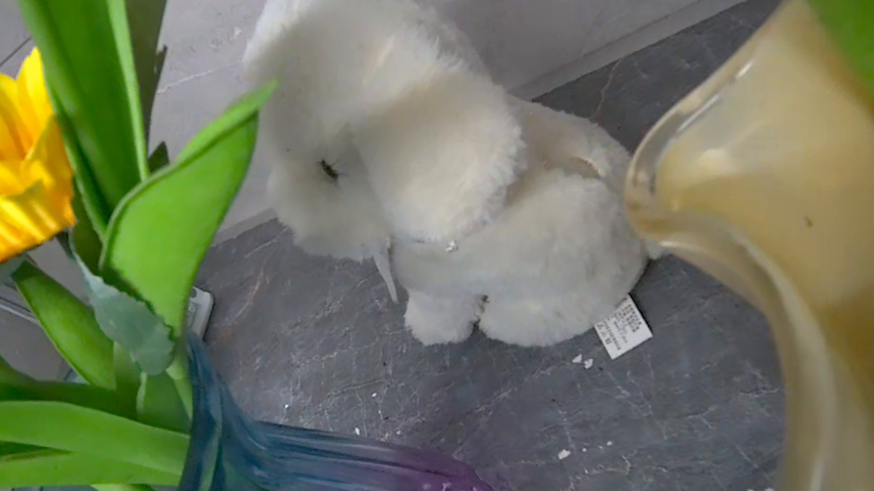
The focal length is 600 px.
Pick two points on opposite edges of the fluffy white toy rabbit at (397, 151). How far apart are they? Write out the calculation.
Real size ~ 21.8 cm
Endpoints: (250, 42), (612, 310)
Size in pixels = sqrt((612 - 250)**2 + (310 - 42)**2) = 450 px
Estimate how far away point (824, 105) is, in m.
0.111
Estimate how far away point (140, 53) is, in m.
0.129
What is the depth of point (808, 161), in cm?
11.7
